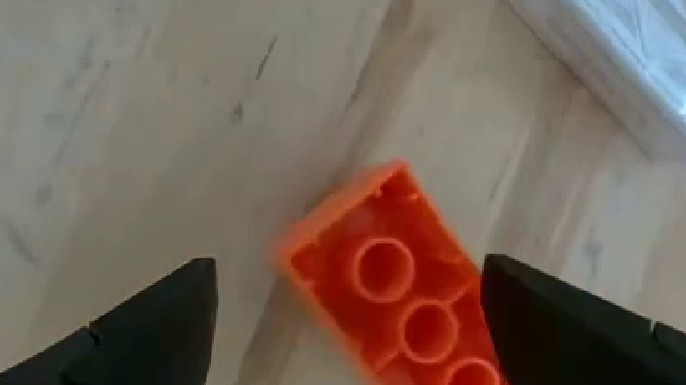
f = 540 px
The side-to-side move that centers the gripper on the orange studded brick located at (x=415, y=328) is 0.6 in right.
